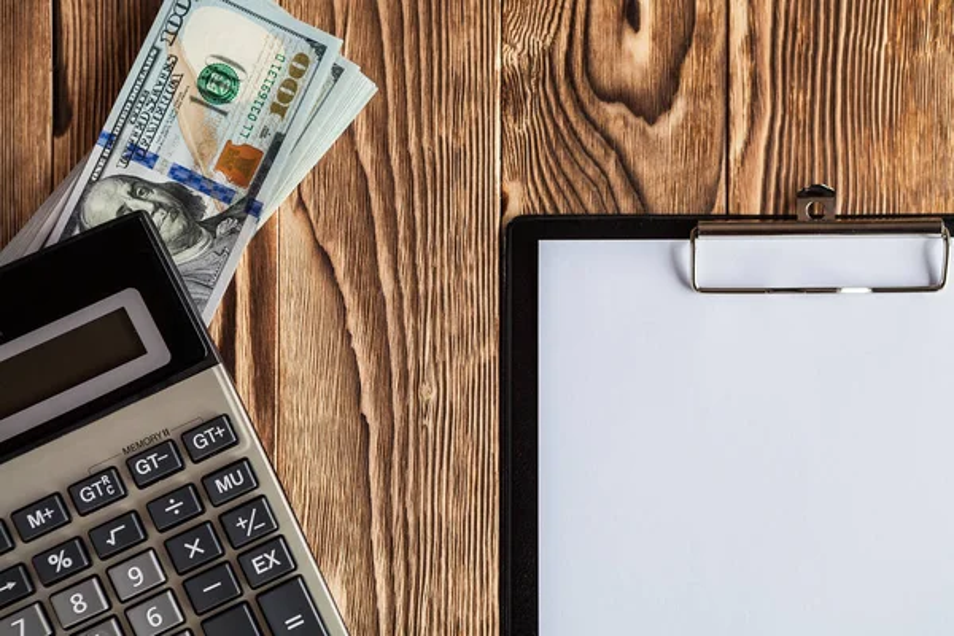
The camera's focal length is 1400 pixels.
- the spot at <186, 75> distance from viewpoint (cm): 56
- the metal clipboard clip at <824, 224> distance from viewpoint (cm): 55
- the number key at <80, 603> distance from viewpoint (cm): 48
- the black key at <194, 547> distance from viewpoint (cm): 49
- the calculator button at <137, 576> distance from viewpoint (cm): 49
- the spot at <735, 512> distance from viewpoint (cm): 55
